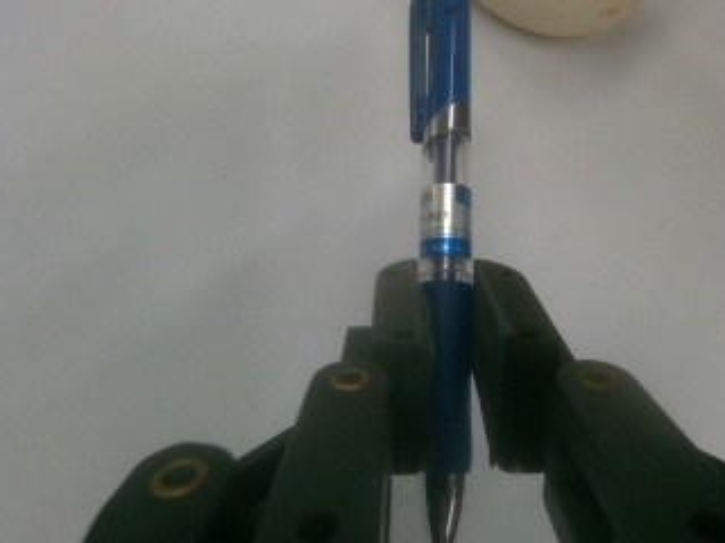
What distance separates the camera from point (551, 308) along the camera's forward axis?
178 mm

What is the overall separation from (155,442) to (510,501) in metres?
0.11

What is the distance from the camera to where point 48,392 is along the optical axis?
150 mm

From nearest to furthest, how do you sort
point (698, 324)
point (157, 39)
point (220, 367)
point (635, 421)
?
point (635, 421)
point (220, 367)
point (698, 324)
point (157, 39)

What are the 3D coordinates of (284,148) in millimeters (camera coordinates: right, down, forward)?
(-30, -48, 192)

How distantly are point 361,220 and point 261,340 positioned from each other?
0.06 metres

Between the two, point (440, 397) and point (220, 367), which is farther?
point (220, 367)

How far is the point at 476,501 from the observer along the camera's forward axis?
0.491 ft

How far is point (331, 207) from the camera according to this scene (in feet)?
0.60

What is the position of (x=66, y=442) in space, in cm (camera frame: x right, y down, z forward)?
(-8.4, 4.9, 14.5)

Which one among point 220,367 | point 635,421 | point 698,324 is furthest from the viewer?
point 698,324

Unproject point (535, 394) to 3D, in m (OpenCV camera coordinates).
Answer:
(0.027, 0.019, 0.073)

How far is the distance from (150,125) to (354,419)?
0.17m

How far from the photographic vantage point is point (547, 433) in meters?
0.07

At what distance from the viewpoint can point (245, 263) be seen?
172mm

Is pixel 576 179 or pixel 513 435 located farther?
pixel 576 179

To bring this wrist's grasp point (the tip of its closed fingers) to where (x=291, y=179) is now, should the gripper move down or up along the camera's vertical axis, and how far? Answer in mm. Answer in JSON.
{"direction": "up", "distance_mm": 42}

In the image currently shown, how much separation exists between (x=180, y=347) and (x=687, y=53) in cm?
28.2

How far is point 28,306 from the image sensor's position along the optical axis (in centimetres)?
15.9

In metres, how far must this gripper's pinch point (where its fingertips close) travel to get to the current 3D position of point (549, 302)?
0.08

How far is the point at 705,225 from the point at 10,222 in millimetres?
266

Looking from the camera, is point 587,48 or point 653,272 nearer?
point 653,272

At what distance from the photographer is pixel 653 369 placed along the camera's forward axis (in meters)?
0.17

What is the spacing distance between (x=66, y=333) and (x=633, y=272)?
0.20 meters

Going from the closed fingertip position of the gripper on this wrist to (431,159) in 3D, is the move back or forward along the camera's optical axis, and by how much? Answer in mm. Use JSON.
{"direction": "back", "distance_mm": 18}

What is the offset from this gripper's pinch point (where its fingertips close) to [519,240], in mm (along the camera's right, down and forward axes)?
(43, -19, 75)

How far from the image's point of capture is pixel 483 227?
0.618 feet
